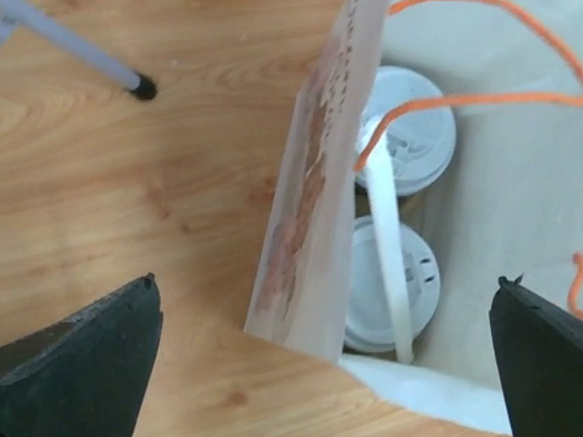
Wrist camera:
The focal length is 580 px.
How far laterally do the gripper fingers have to travel to be aligned with the paper bag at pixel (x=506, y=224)? 10.0cm to the right.
How far ahead of the fingertips, in the direction they point, is the paper bag? About 12.3cm.
